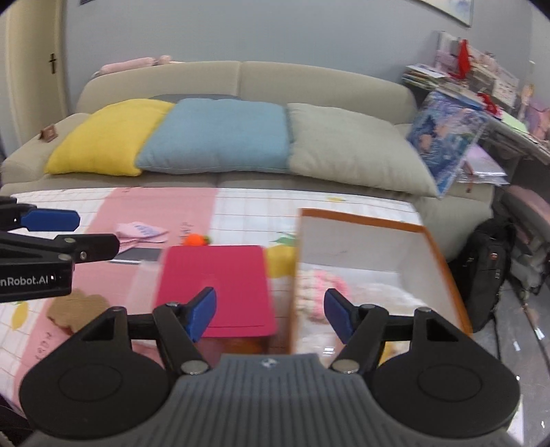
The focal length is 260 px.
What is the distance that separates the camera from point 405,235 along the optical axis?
0.377 meters

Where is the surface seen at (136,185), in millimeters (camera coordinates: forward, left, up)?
(615, 360, 122)

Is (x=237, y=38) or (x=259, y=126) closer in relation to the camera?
(x=259, y=126)

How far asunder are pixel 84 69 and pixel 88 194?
130.0 cm

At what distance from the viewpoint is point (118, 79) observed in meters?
1.054

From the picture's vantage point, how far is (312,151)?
613 mm

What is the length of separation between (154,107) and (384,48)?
1271mm

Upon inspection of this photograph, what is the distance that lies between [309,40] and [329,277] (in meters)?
1.358

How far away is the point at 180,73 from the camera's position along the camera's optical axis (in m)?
1.074

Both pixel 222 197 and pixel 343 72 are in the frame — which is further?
pixel 343 72

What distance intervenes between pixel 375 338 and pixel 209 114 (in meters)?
0.771

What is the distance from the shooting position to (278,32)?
1.073m

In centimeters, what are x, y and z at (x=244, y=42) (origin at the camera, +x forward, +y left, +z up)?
(110.5, 14.6, 101.8)

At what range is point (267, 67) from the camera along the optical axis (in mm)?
1095

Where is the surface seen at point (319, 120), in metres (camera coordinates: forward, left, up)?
(0.712, -0.144, 0.332)

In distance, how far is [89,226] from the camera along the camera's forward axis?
1.546 ft

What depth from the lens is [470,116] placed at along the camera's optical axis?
57.2 cm

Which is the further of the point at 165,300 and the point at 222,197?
the point at 222,197

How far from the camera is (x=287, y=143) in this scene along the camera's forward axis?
0.660 meters

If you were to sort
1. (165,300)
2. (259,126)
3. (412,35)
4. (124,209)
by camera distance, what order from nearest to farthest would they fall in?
(165,300) < (124,209) < (259,126) < (412,35)

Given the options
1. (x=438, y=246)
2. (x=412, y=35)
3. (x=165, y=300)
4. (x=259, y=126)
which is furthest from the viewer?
(x=412, y=35)

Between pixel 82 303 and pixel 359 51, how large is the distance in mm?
1595

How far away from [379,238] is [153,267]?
1.245ft
